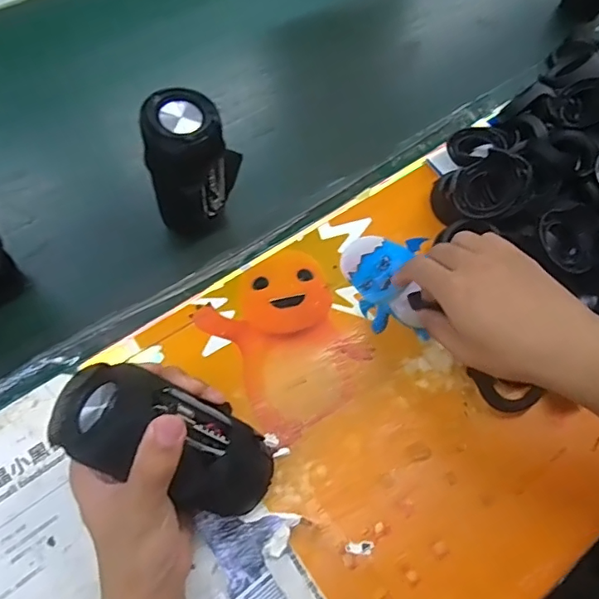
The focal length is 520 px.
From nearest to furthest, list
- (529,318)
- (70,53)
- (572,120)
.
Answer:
(529,318) → (572,120) → (70,53)

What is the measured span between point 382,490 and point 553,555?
145 millimetres

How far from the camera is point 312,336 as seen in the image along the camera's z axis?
484mm

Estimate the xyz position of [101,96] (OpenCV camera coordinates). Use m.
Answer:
(-0.534, -0.549, 1.408)

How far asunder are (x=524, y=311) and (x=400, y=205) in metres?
0.25

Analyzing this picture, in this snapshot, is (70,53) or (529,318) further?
(70,53)

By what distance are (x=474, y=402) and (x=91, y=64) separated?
133.5 cm

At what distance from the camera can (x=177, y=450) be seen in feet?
1.03

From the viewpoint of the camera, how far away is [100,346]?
1.551 ft

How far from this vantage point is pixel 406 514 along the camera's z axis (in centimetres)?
41.8

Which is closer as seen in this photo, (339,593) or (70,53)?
(339,593)

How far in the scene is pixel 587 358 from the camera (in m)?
0.33

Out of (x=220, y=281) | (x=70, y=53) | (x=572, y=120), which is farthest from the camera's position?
(x=70, y=53)

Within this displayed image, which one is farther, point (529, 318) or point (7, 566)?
point (7, 566)

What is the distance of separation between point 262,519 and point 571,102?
0.54 metres

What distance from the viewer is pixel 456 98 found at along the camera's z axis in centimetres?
92.6

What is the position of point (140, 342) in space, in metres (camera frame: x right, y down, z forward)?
(-0.143, 0.039, 0.475)

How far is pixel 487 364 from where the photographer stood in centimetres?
37.7

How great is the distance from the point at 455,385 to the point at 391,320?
0.275 feet

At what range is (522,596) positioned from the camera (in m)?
0.40

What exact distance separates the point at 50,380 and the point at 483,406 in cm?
38.0

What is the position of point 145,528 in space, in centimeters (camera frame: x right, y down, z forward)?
(-9.4, 14.0, 32.4)

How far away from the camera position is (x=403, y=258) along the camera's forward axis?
1.730 feet
